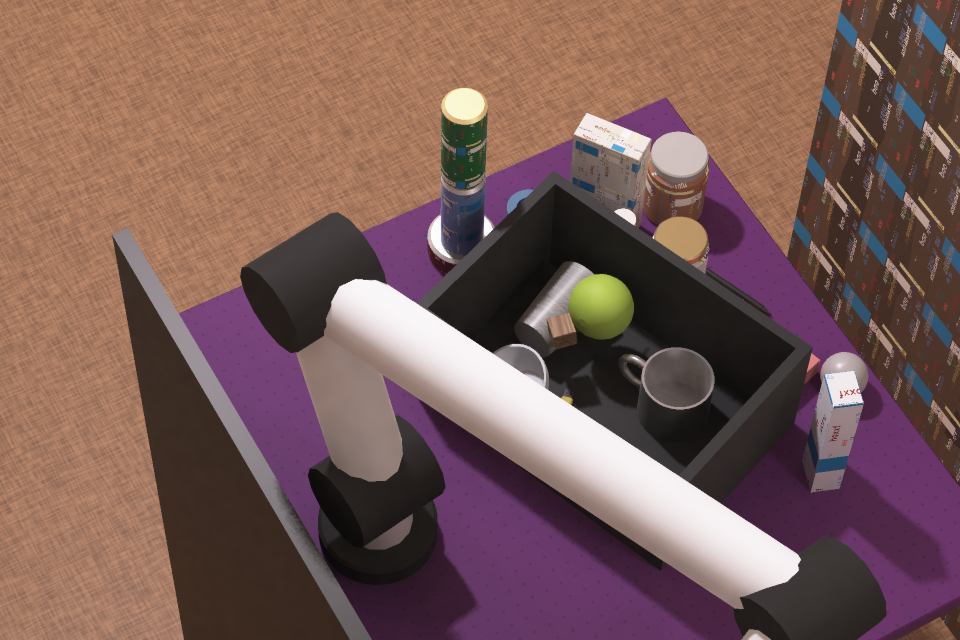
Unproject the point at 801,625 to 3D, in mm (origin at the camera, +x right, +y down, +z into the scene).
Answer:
(317, 302, 2502)

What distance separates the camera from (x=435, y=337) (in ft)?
8.49

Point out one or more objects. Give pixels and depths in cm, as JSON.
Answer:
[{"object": "box", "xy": [832, 431], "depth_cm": 285.5}]

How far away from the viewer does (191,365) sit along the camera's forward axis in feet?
9.25

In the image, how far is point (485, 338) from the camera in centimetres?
307.6

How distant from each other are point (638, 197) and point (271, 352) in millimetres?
485

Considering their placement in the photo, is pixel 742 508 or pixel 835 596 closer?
pixel 835 596

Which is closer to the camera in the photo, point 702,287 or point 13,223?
point 702,287

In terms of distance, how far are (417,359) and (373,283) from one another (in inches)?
3.74

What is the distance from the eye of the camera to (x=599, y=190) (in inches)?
121.74

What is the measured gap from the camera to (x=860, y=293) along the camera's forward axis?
3.67 metres

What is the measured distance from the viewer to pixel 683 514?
2.54 metres

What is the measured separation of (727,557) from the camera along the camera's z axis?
8.320ft

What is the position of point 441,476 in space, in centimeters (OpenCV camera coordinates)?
(-4.3, 17.4, 281.0)

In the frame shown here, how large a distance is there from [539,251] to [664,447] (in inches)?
11.40

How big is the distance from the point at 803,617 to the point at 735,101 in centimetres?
205.4

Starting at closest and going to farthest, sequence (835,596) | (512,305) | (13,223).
(835,596) → (512,305) → (13,223)

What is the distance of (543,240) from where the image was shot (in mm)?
3075
